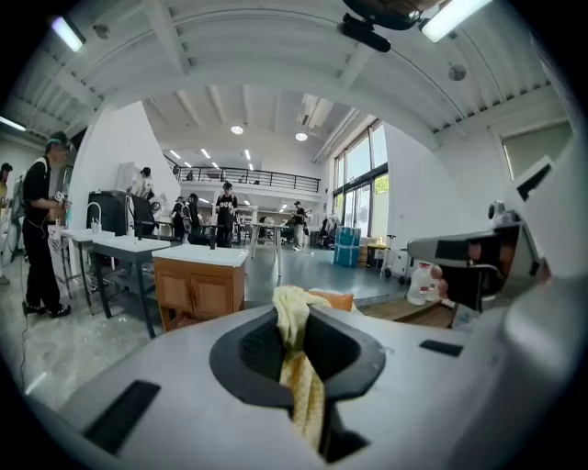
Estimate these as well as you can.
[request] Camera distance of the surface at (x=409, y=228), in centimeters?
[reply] 239.3
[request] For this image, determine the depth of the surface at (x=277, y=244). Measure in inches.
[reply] 80.9
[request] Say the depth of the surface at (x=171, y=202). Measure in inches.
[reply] 167.8
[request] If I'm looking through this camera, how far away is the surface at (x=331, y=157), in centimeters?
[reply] 629.1
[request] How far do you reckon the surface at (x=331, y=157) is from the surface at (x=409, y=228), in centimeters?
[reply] 543.4
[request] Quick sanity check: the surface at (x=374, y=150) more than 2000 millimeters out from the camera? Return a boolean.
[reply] True
